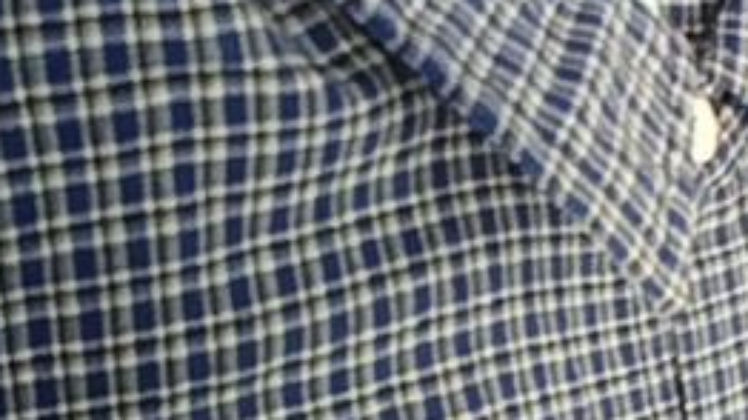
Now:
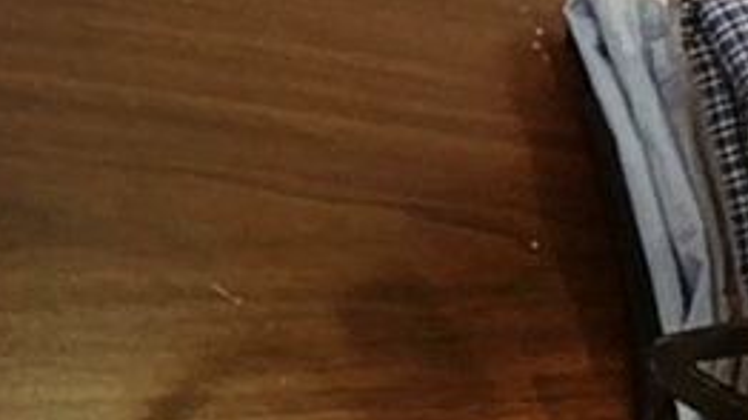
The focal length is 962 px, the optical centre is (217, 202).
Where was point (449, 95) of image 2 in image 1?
out of view
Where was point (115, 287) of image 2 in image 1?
out of view
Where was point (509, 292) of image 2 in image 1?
out of view
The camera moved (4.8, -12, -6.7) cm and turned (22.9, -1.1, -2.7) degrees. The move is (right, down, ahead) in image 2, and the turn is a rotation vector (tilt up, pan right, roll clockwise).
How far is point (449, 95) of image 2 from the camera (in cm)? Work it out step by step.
Same point in image 1: out of view, so can't triangulate
Depth ≈ 36.3 cm
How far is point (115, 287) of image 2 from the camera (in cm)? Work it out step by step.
Same point in image 1: out of view, so can't triangulate
Depth ≈ 28.7 cm
